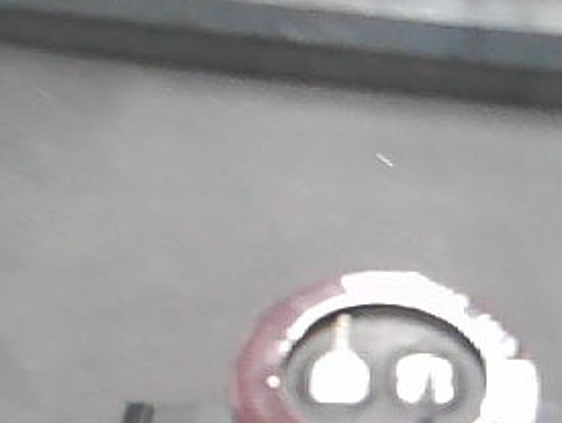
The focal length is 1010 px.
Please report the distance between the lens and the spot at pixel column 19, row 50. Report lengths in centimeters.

The depth is 97.2 centimeters.

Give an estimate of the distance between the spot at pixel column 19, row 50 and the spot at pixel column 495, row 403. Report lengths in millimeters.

926 millimeters

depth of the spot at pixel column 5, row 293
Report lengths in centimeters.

Roughly 69.2 centimeters.

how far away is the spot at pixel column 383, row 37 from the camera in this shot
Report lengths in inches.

I'd say 34.5 inches.

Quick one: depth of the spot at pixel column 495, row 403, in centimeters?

Somewhere near 10.2 centimeters.

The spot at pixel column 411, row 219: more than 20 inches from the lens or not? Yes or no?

yes

